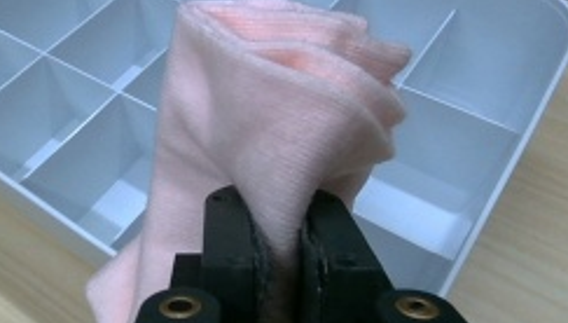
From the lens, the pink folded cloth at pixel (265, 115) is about 8.6 cm away.
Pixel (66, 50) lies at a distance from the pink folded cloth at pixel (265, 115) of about 25.4 cm.
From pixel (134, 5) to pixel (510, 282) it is 27.6 cm.
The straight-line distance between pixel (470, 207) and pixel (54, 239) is 22.7 cm.
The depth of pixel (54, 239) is 27.5 cm.
